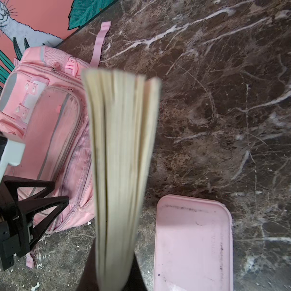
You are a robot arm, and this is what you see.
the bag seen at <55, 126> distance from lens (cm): 29.6
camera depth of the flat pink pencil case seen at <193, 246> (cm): 22.2
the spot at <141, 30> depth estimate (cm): 35.0
